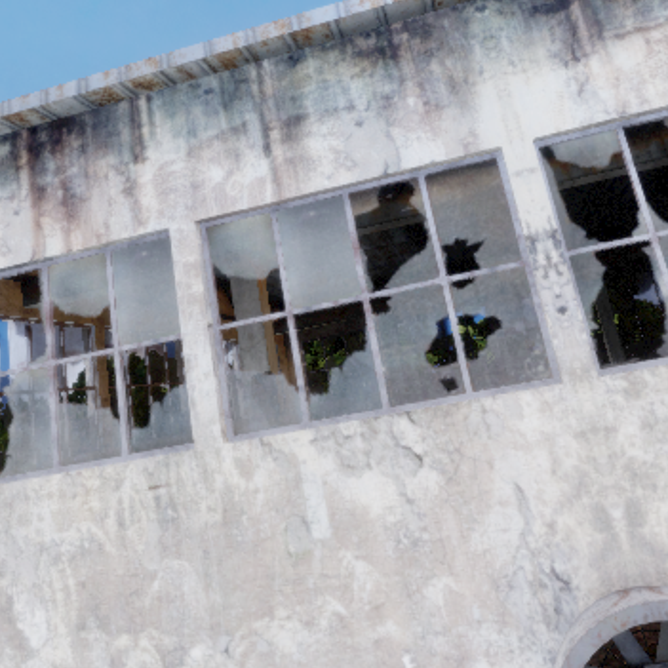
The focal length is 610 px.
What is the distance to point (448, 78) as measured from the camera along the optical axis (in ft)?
22.1

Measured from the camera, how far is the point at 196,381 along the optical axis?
727 cm

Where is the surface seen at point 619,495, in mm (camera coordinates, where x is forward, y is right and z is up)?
(6192, 2774, -1516)

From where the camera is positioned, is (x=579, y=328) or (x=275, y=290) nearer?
(x=579, y=328)

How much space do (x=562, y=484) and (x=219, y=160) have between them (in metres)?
5.26

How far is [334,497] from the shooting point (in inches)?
269

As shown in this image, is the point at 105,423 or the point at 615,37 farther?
the point at 105,423

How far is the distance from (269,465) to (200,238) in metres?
2.79

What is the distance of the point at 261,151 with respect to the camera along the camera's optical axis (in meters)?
7.23

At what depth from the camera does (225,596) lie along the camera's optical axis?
7.06 m

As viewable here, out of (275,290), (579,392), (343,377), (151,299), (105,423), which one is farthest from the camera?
(343,377)

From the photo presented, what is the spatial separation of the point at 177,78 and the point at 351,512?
5.57 metres

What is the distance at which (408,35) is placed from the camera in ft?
22.5

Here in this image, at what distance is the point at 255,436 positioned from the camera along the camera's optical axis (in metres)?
7.23

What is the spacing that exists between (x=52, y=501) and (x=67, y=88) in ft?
16.5

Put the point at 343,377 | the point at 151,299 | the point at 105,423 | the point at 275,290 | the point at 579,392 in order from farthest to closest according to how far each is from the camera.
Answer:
the point at 343,377, the point at 275,290, the point at 151,299, the point at 105,423, the point at 579,392

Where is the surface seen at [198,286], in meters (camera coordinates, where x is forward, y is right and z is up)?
(7.33, -1.61, 0.61)

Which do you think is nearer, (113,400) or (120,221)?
(120,221)

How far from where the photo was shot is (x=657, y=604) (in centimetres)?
547

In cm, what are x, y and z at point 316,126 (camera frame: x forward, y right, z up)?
(708, -21, 253)

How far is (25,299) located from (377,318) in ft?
45.1

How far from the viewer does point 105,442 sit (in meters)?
13.2

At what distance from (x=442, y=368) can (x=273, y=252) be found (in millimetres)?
19657
